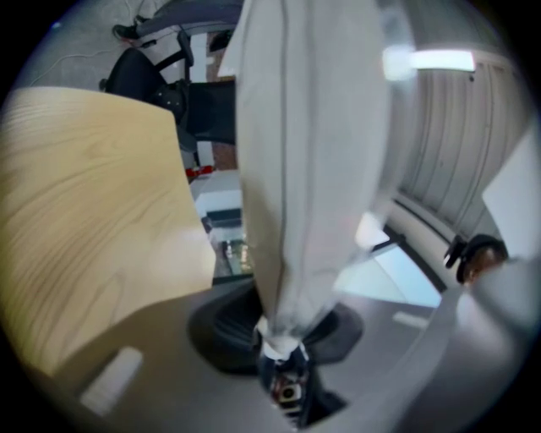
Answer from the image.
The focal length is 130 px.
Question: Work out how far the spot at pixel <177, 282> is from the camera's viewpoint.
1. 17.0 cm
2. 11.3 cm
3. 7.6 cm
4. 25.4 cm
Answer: 4.

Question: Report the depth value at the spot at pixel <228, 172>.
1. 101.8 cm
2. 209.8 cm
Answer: 2.

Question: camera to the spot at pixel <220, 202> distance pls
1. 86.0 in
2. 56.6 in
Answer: 2.

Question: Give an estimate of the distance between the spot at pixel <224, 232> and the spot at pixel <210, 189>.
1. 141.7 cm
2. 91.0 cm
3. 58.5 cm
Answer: 3.

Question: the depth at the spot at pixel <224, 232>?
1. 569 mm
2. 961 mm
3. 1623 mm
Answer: 3.

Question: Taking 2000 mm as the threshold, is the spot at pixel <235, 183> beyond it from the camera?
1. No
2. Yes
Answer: 1.

